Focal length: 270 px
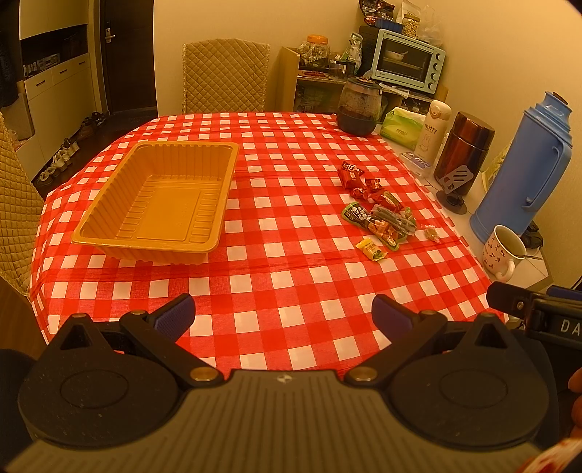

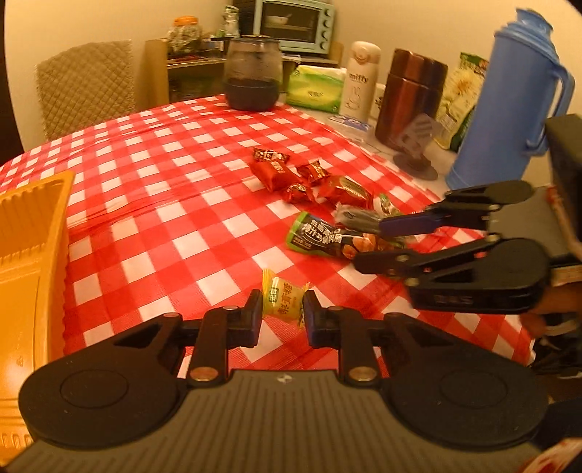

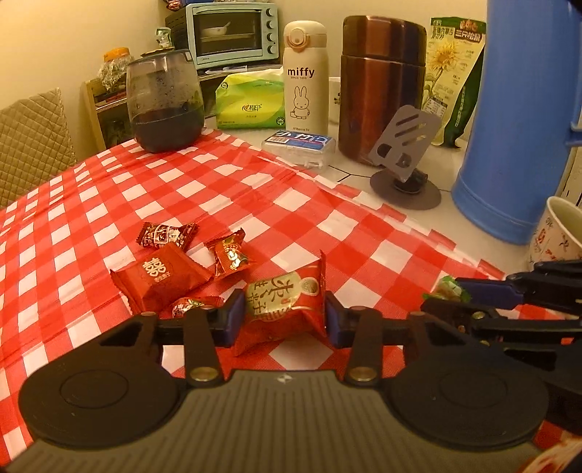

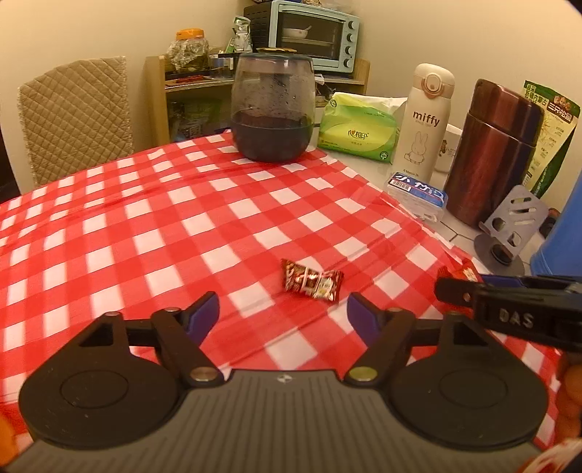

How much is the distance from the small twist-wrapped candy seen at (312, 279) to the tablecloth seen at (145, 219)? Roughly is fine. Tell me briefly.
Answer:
8 inches
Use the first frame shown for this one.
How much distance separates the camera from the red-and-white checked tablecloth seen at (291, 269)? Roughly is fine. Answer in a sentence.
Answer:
It's about 15 inches away.
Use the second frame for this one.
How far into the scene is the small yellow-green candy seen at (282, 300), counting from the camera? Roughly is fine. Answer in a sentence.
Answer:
I'd estimate 6 inches.
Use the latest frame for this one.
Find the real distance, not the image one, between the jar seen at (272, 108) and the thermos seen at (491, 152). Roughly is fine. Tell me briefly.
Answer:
approx 12 inches
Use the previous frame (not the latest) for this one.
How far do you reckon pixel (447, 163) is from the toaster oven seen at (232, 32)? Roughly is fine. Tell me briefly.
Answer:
Close to 42 inches.
